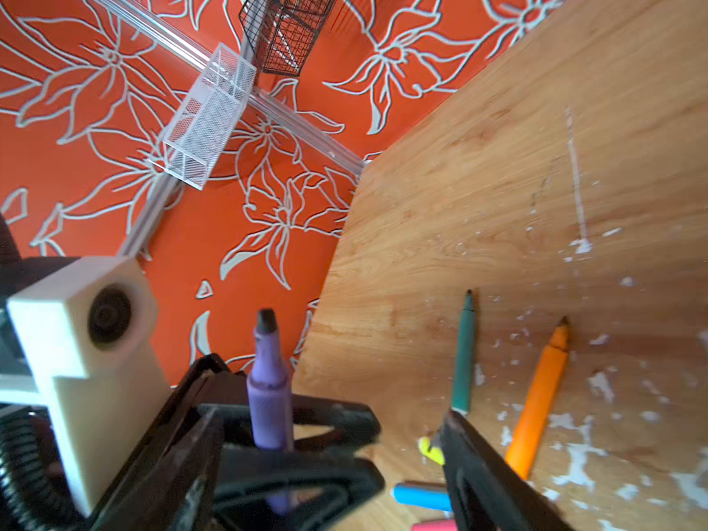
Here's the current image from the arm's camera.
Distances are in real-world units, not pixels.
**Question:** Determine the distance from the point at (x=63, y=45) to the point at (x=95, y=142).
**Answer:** About 20.8 centimeters, straight-line.

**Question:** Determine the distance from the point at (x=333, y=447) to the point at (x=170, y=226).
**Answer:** About 67.9 centimeters, straight-line.

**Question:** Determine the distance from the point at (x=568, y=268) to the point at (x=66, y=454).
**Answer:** About 33.8 centimeters, straight-line.

